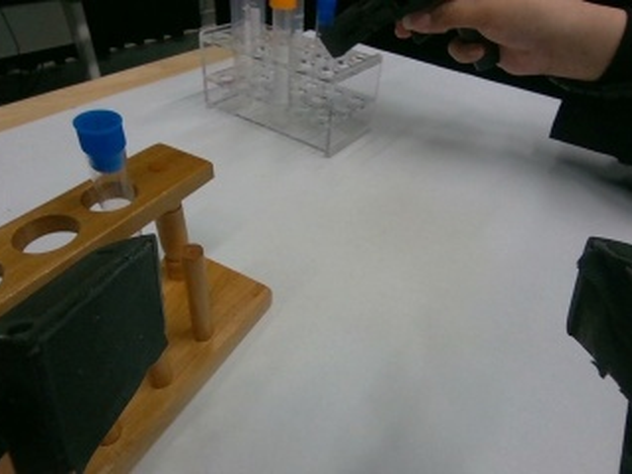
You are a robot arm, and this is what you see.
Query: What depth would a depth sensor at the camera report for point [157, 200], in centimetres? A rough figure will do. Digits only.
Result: 18
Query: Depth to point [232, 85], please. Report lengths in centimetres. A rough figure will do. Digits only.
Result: 43
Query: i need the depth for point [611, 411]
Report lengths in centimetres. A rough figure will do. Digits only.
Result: 21
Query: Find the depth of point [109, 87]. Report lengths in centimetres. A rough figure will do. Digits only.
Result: 52
